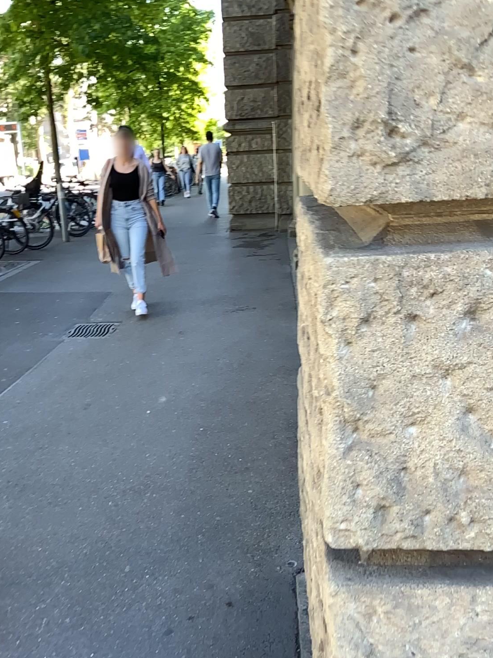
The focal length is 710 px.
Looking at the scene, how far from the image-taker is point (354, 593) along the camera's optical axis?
110 cm

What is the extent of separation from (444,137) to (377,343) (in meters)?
0.28

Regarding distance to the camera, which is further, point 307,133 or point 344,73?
point 307,133

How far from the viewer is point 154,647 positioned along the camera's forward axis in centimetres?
205

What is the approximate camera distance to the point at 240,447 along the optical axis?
135 inches

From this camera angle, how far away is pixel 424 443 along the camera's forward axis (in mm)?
1013

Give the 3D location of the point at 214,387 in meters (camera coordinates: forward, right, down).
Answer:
(4.35, -0.20, 0.35)

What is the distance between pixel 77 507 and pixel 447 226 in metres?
2.28

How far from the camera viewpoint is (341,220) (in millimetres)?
1137

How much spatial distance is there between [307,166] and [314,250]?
188 mm

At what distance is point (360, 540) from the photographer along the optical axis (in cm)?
105

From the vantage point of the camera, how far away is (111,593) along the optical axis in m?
2.30

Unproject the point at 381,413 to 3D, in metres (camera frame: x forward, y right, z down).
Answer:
(1.00, 0.19, 0.12)

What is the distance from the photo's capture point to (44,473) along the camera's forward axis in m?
3.22

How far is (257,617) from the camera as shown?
2176 mm

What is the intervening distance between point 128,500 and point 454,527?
211cm

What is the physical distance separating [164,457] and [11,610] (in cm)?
124

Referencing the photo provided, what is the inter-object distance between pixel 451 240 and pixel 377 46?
278 millimetres

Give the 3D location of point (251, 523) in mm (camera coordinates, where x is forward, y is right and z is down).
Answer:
(2715, 18, 746)
